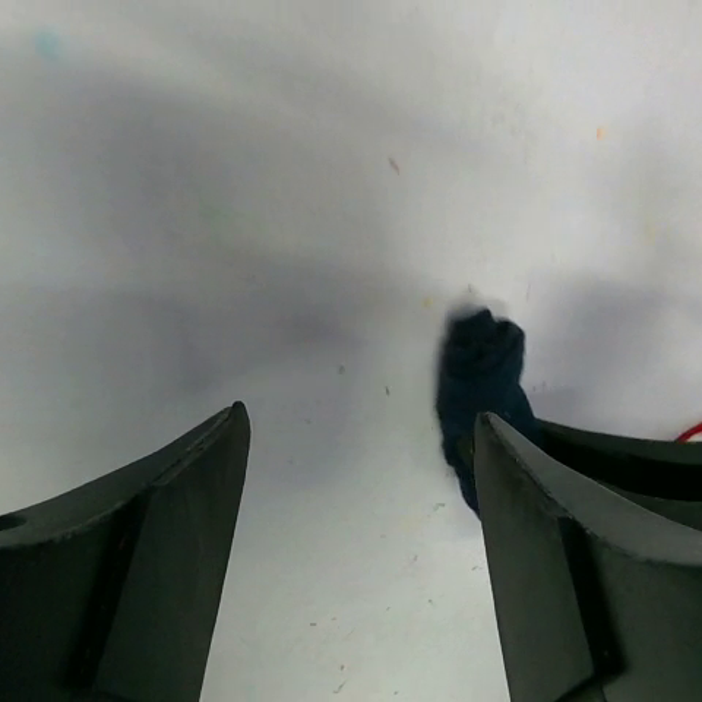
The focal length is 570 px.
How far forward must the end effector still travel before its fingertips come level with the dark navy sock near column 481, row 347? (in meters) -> Along where the gripper points, the separation between its tips and the dark navy sock near column 481, row 347 is 0.070 meters.
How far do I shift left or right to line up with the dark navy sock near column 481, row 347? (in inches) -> The TCP must translate sideways to align with the dark navy sock near column 481, row 347, by 1.8 inches right.
